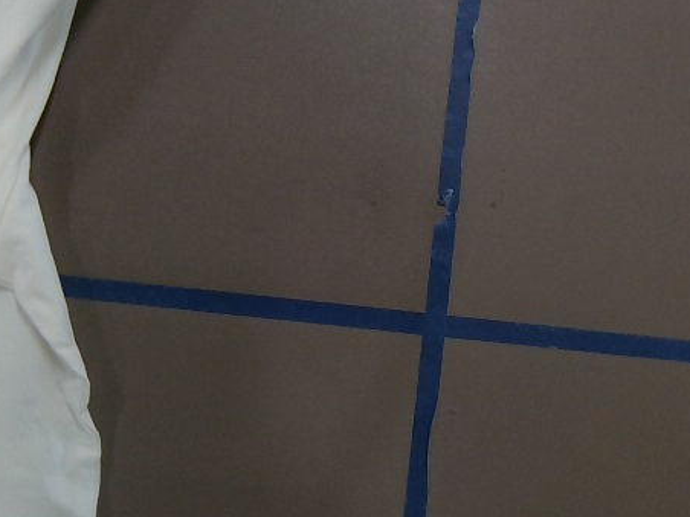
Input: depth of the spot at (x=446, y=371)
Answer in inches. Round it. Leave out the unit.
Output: 13
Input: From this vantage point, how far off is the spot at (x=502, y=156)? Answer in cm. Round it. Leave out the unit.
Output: 32
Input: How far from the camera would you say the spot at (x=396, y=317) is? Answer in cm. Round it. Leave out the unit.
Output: 32
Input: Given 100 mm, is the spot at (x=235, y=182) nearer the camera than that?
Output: nope
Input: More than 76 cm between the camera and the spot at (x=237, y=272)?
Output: nope
